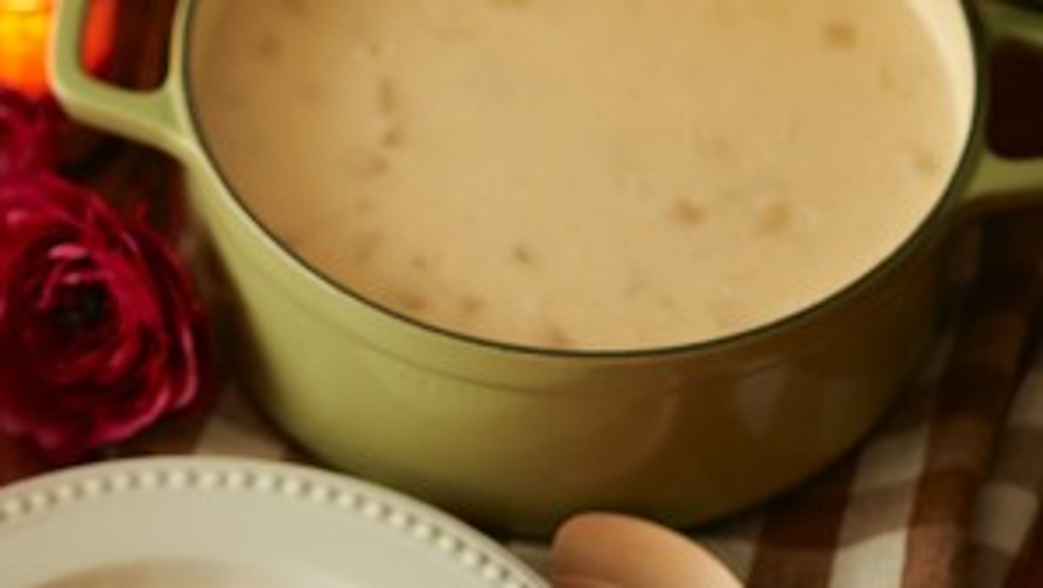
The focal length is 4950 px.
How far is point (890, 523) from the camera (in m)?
1.317
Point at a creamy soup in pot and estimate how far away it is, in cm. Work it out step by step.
Pixel: (575, 110)
Edges: (197, 75), (960, 138)
Size in pixels = √((960 − 197)² + (138 − 75)²) = 766 px
Real size ≈ 20.9 cm
Depth = focal length × real size / size in pixels = 4950 × 20.9 / 766 = 135.1 cm
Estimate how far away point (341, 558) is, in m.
1.274
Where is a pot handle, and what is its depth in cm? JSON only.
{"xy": [71, 36], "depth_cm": 134.5}
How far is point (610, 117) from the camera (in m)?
1.350
